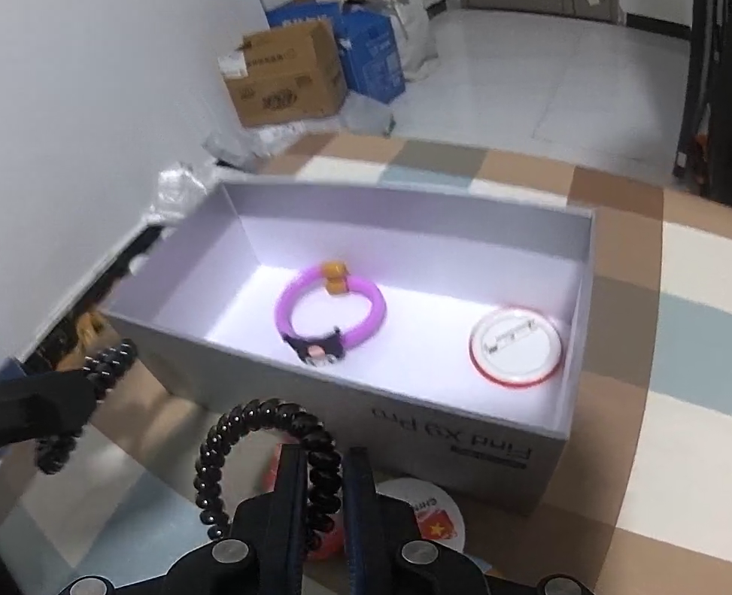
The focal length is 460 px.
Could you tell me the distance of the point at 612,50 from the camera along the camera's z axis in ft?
4.919

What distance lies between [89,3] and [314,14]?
0.607 meters

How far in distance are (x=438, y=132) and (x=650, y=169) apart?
561 mm

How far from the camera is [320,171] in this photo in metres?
0.331

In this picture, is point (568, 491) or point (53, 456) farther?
point (568, 491)

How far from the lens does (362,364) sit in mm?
205

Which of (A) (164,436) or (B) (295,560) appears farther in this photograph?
(A) (164,436)

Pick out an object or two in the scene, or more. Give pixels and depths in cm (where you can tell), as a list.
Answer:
- purple bracelet [330, 311]
- round white badge [516, 344]: 19.4 cm
- checked tablecloth [727, 457]
- red flag [426, 517]

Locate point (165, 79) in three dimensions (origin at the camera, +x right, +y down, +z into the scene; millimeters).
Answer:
(-466, -540, 959)

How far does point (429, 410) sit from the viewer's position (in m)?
0.117

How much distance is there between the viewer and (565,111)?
1173 millimetres

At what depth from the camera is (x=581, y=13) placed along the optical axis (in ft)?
5.938

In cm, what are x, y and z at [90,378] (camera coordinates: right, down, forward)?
(-8.8, 2.5, 12.9)

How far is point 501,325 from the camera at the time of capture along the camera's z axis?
7.95 inches

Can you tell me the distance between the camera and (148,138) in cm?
97.2

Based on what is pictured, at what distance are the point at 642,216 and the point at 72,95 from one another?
1015mm

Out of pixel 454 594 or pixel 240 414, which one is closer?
pixel 454 594

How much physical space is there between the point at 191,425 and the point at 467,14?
8.015ft
